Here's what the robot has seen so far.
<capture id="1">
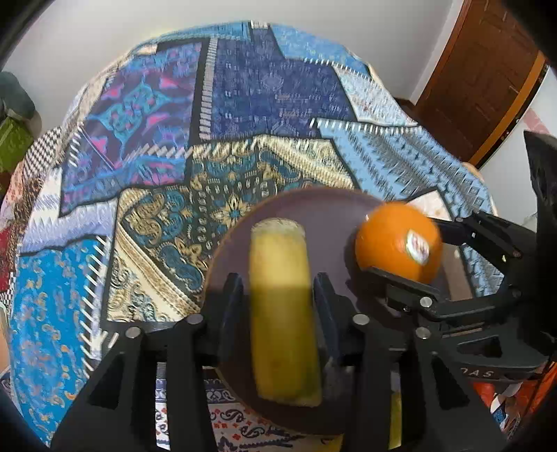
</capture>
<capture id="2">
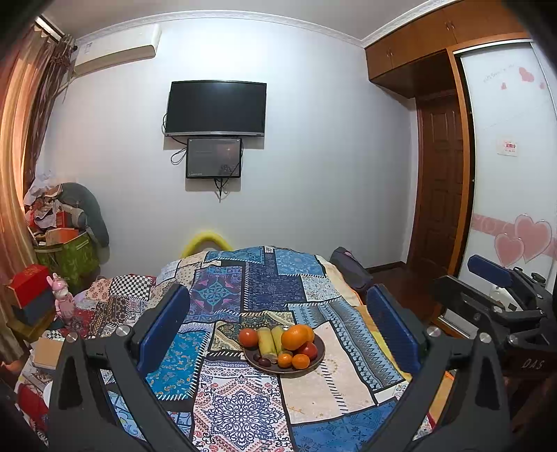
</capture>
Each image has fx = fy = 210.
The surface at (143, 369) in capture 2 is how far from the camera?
60 mm
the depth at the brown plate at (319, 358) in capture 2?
405 mm
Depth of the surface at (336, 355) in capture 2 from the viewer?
414 mm
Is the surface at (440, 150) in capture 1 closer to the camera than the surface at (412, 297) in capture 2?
yes
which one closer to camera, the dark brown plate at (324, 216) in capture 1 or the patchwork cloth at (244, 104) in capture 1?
the dark brown plate
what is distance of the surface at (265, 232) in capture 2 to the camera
1675 mm
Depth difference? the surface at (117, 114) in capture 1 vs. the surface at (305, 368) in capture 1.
113 mm
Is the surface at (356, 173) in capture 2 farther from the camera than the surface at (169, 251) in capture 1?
yes
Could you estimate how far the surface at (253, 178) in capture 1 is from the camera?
191 mm
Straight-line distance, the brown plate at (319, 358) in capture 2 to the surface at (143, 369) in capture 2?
445 mm
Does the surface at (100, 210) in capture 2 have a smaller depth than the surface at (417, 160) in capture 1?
no
